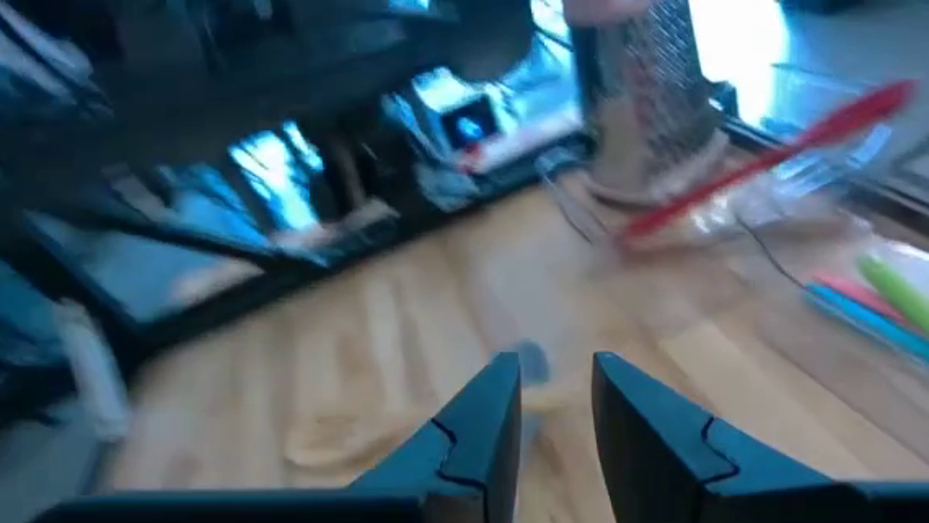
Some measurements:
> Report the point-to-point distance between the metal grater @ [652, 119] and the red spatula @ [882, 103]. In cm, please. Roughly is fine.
19
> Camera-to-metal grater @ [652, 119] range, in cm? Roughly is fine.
50
